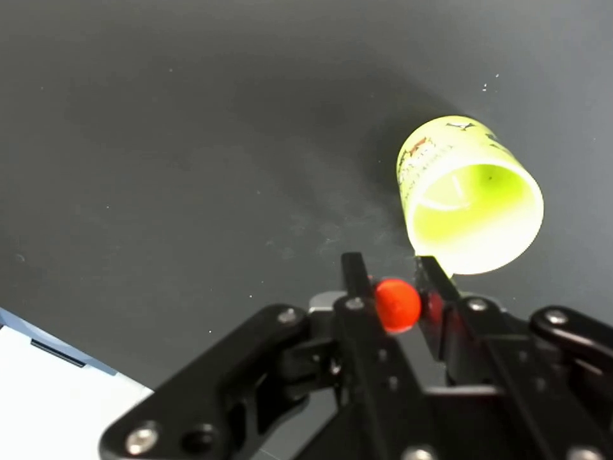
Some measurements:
1. Looking at this photo, what's the depth of point (83, 187) in cm?
42.9 centimetres.
2. Please give distance of point (311, 78) from point (603, 358). Give it in cm.
30.5 centimetres.
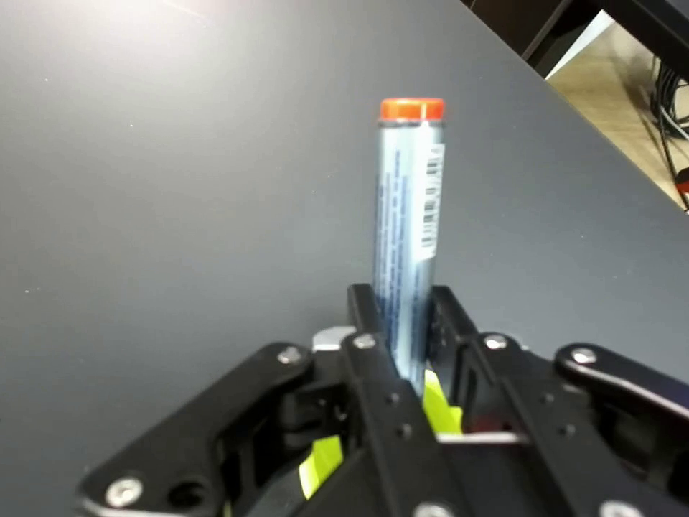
3. Looking at this photo, what's the depth of point (258, 177) in cm?
35.6 centimetres.
4. Please give distance of point (588, 339) from point (242, 251). Give it in cm.
23.2 centimetres.
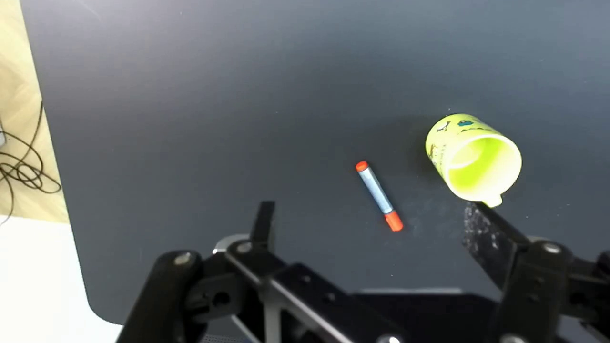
5. Looking at this photo, what's the depth of point (51, 201) in cm?
156.5 centimetres.
6. Please give distance of point (51, 201) from point (479, 36). Give it in cm.
178.9 centimetres.
